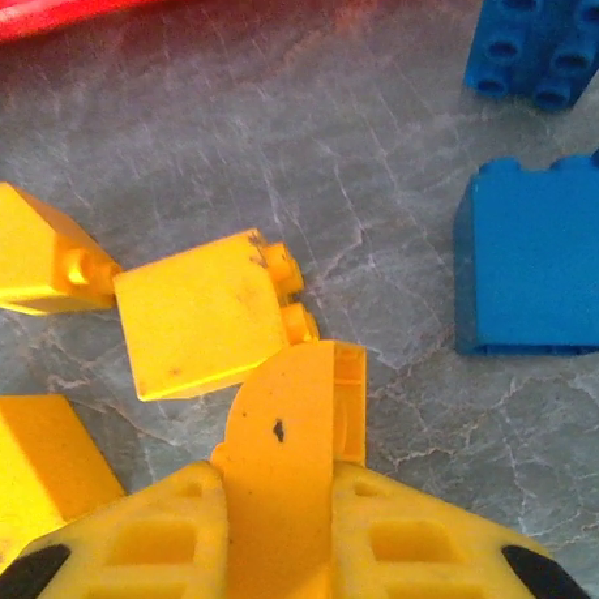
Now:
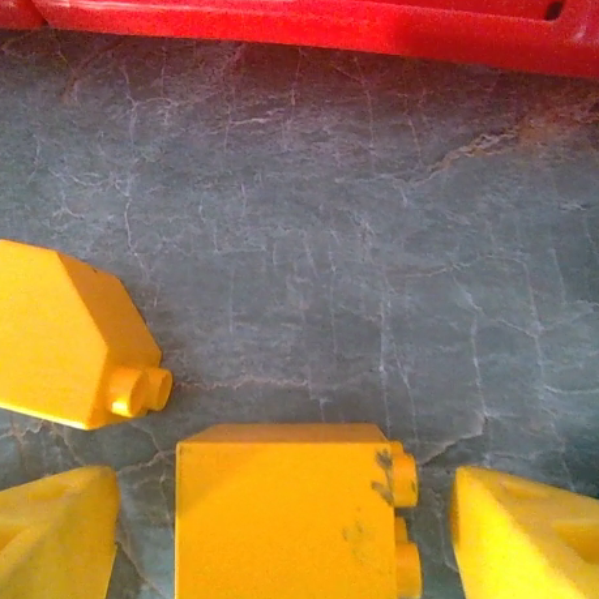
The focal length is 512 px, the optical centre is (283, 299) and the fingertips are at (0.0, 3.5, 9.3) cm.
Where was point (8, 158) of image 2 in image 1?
out of view
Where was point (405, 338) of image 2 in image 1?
[288, 192]
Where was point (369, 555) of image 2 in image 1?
[259, 307]
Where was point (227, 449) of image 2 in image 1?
[149, 267]
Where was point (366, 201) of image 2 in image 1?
[235, 106]
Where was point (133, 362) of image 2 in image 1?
[80, 247]
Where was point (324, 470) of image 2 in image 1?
[215, 259]
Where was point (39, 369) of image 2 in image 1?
[12, 261]
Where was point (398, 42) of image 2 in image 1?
out of view
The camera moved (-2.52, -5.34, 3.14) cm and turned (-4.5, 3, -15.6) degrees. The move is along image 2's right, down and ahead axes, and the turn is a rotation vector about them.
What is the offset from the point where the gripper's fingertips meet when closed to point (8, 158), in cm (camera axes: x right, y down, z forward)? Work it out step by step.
Match in image 1: out of view, so can't triangulate
Estimated depth ≈ 13.8 cm
Right of the camera = (x − centre x) × depth ÷ focal length = (8 − 283) × 13.8 ÷ 512 = -7.4 cm
Down from the camera = (y − centre y) × depth ÷ focal length = (158 − 299) × 13.8 ÷ 512 = -3.8 cm
Offset = (right, down, depth) − fingertips = (-7.4, -3.8, 13.8) − (0.0, 3.5, 9.3) = (-7.4, -7.3, 4.5) cm
Between the fingers? no
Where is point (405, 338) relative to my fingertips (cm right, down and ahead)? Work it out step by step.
Match in image 1: (288, 192)
Lens distortion: small
With the camera's turn undone = (288, 192) rotated by (4.5, -3, 15.6) degrees = (296, 152)
Shift in y = 152 − 338 = -186 px
Pixels from centre = 152 − 299 = -147 px
Depth = (focal length × move down − pixels from centre × move ahead) ÷ shift = (512 × (-5.34) − (-147) × 3.14) ÷ (-186) = (-2734.08 − (-461.58)) ÷ (-186) = -2272.5 ÷ (-186) = 12.2 cm
Right of the camera = (x − centre x) × depth ÷ focal length = (405 − 283) × 12.2 ÷ 512 = 2.9 cm
Down from the camera = (y − centre y) × depth ÷ focal length = (338 − 299) × 12.2 ÷ 512 = 0.9 cm
Offset = (right, down, depth) − fingertips = (2.9, 0.9, 12.2) − (0.0, 3.5, 9.3) = (2.9, -2.6, 2.9) cm
Between the fingers? no
